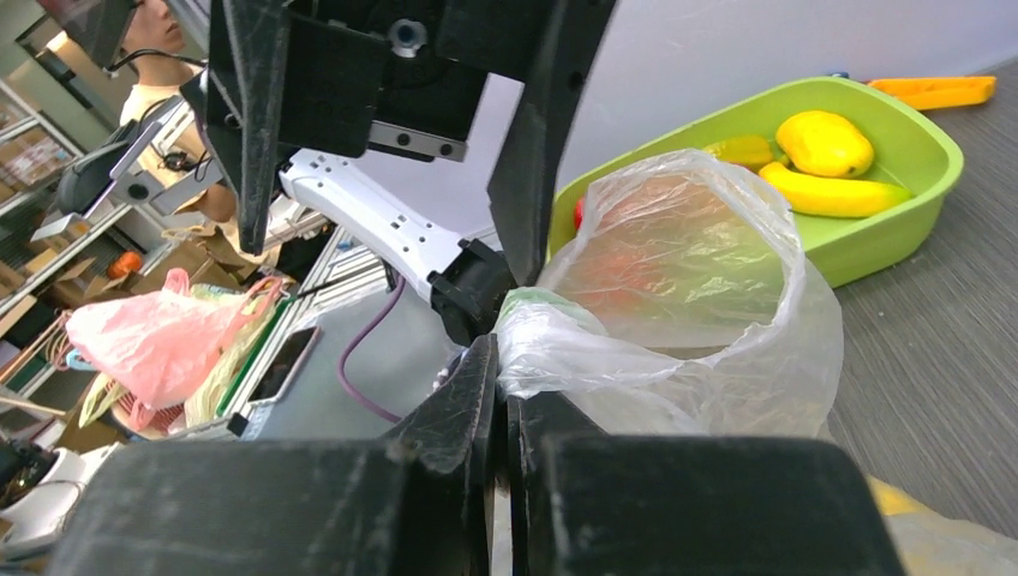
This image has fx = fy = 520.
- Could you estimate how far the bag at pixel [663, 276] is from the camera? I need it in centimetres. Reply in plain English.
- Maybe 18.7cm.
- need width of the yellow fruit at pixel [821, 141]
I need it in centimetres. Reply in plain English.
- I'd say 9.1cm.
- What's the distance to the yellow fruit at pixel [821, 141] from the camera position? I need it in centimetres. Reply in plain English.
- It's about 52.8cm away.
